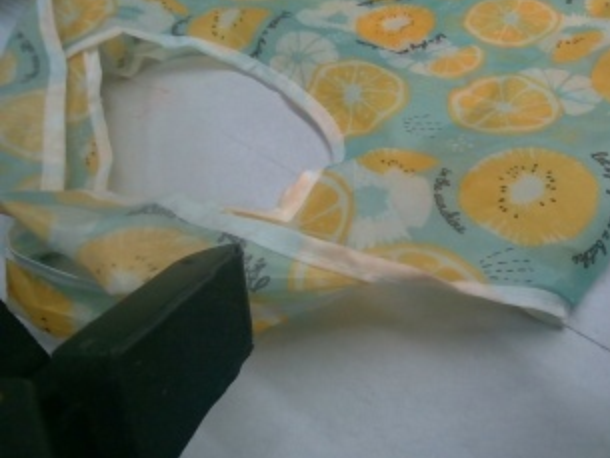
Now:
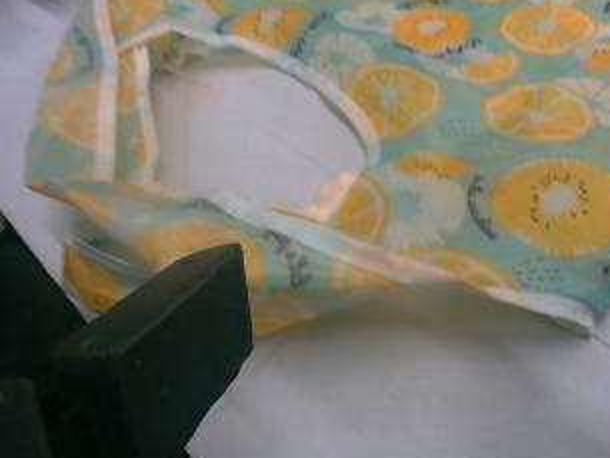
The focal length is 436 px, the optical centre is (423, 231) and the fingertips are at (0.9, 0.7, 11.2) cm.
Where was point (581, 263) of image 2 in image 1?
[550, 252]
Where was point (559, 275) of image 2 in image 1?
[528, 265]
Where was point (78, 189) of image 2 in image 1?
[18, 200]
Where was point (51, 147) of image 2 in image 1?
out of view
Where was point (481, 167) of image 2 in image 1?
[447, 160]
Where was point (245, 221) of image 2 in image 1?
[198, 224]
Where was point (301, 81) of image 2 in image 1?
[262, 82]
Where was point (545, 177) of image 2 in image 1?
[512, 167]
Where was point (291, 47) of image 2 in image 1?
[250, 47]
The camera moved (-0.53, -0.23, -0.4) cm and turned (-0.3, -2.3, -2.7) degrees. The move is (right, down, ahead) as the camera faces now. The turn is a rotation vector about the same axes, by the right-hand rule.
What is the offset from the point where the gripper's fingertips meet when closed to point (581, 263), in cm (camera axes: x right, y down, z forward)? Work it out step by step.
In image 1: (550, 252)
Lens distortion: small
Corrected for the turn = (550, 252) rotated by (0.3, 2.3, 2.7) degrees = (568, 256)
Parallax in x = 568 - 581 = -13 px
Pixels from centre = 568 - 423 = 145 px
Depth = (focal length * move right - pixels from centre * move ahead) / parallax = (436 * (-0.53) - 145 * (-0.4)) / (-13) = (-231.08 - (-58)) / (-13) = -173.08 / (-13) = 13.3 cm
Right of the camera = (x - centre x) * depth / focal length = (581 - 423) * 13.3 / 436 = 4.8 cm
Down from the camera = (y - centre y) * depth / focal length = (263 - 231) * 13.3 / 436 = 1.0 cm
From the fingertips = (right, down, depth) - fingertips = (4.8, 1.0, 13.3) - (0.9, 0.7, 11.2) = (3.9, 0.3, 2.1) cm
Between the fingers? no
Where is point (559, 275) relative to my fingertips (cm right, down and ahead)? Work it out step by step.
In image 1: (528, 265)
Lens distortion: small
Corrected for the turn = (528, 265) rotated by (0.3, 2.3, 2.7) degrees = (545, 268)
Parallax in x = 545 - 559 = -14 px
Pixels from centre = 545 - 423 = 122 px
Depth = (focal length * move right - pixels from centre * move ahead) / parallax = (436 * (-0.53) - 122 * (-0.4)) / (-14) = (-231.08 - (-48.8)) / (-14) = -182.28 / (-14) = 13.0 cm
Right of the camera = (x - centre x) * depth / focal length = (559 - 423) * 13.0 / 436 = 4.1 cm
Down from the camera = (y - centre y) * depth / focal length = (275 - 231) * 13.0 / 436 = 1.3 cm
From the fingertips = (right, down, depth) - fingertips = (4.1, 1.3, 13.0) - (0.9, 0.7, 11.2) = (3.2, 0.6, 1.8) cm
Between the fingers? maybe
